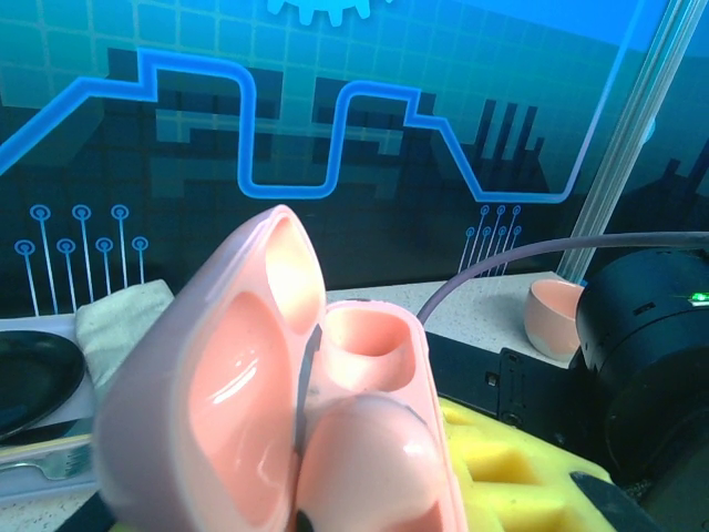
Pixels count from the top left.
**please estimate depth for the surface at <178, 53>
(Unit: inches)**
17.2 inches

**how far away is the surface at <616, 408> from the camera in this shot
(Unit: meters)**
0.114 meters

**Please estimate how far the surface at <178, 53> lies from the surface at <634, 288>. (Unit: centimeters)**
46.0 centimeters

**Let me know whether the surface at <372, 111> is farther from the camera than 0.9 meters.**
Nope

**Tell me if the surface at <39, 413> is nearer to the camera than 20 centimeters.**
Nope

